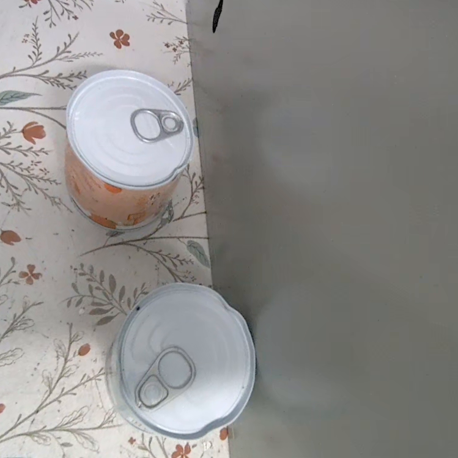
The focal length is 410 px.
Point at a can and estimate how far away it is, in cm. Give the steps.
Pixel: (129, 125)
Endpoints: (66, 149), (192, 151)
Apparent size = sqrt((192 - 66)**2 + (151 - 149)**2) = 126 px
Physical size ~ 7.3 cm
Depth = focal length * physical size / apparent size = 410 * 7.3 / 126 = 23.8 cm
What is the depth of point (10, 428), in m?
0.232
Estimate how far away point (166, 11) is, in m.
0.359
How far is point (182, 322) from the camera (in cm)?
21.8
